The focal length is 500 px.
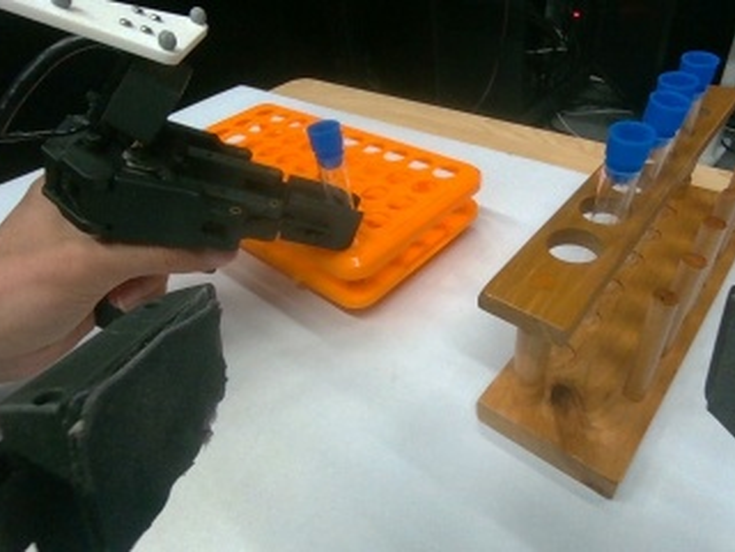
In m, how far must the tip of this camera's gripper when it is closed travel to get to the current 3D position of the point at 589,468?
0.132

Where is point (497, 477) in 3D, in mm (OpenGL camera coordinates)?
(57, -88, -213)

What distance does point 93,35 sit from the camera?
0.201 metres

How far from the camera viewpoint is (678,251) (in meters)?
0.282

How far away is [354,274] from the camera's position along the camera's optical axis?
27.2 cm

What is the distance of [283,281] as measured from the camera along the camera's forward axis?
34.1 centimetres

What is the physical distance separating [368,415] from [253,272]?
0.149m

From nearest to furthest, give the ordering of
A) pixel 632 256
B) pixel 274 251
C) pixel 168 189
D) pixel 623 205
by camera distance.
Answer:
1. pixel 623 205
2. pixel 168 189
3. pixel 632 256
4. pixel 274 251

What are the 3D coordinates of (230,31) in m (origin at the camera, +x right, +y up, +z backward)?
(-0.352, 0.639, -1.332)

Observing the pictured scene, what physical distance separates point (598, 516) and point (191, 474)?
0.181 m

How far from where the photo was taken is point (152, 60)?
20.7cm

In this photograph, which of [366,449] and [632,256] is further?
[632,256]

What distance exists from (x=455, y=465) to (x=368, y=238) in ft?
0.420

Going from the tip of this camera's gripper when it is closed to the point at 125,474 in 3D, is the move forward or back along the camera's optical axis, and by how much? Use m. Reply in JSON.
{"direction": "back", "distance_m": 0.044}

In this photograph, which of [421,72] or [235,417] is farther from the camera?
[421,72]

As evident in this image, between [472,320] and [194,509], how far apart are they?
6.62 inches

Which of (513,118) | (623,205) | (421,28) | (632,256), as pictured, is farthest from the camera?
(513,118)

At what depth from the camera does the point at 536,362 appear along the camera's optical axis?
8.03 inches

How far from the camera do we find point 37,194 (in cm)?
24.0

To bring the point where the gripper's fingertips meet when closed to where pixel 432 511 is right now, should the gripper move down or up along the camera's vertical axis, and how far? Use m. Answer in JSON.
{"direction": "down", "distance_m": 0.093}

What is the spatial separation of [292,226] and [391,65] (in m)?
1.509

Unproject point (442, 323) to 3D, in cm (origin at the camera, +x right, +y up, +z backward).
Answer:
(4.4, -2.8, -28.9)

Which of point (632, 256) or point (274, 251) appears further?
point (274, 251)

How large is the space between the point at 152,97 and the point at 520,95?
158.9cm

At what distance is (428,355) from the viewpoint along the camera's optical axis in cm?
27.3

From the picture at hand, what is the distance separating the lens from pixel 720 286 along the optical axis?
26.2 centimetres

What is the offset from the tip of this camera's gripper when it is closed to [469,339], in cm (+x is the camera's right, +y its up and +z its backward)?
(3.9, -2.9, -16.6)
